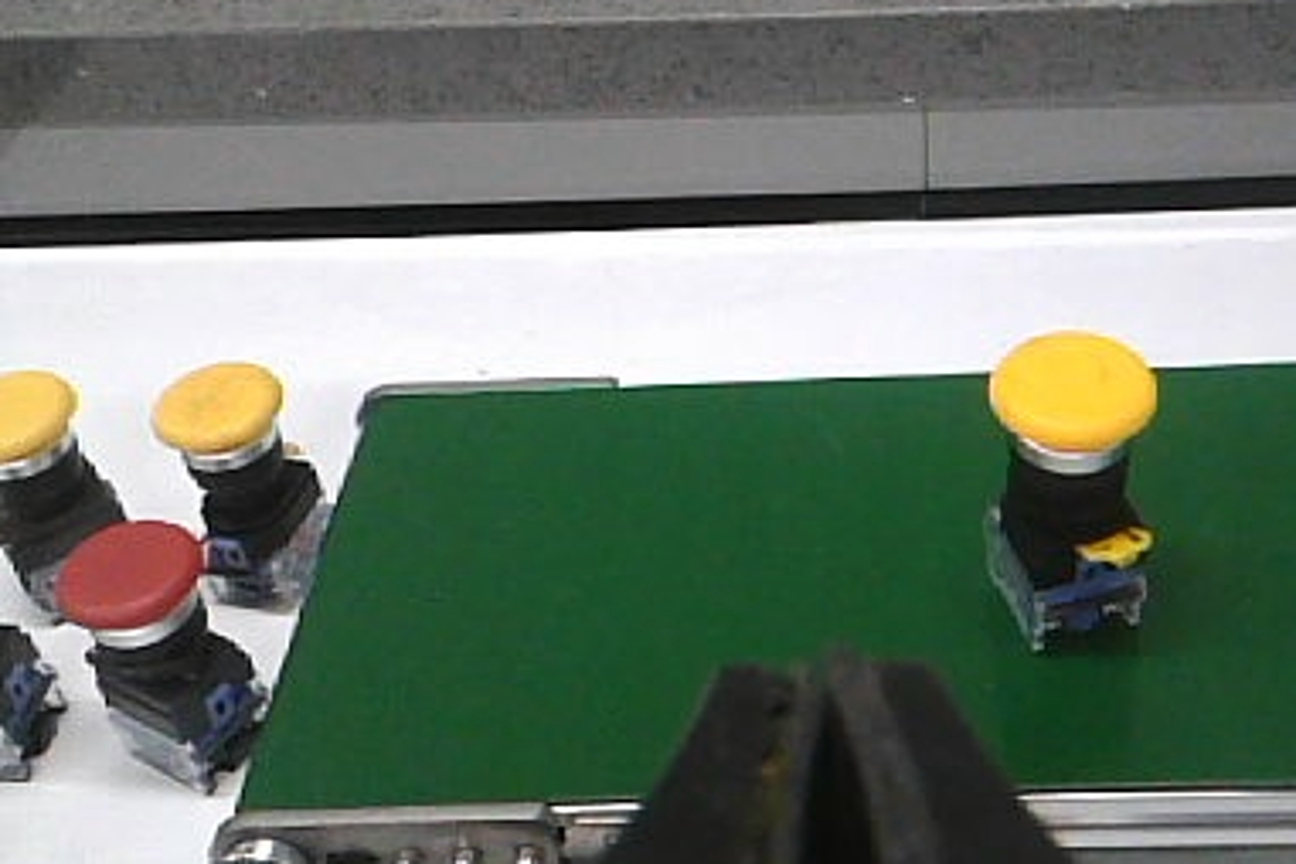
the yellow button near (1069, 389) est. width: 3.8 cm
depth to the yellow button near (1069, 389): 39.5 cm
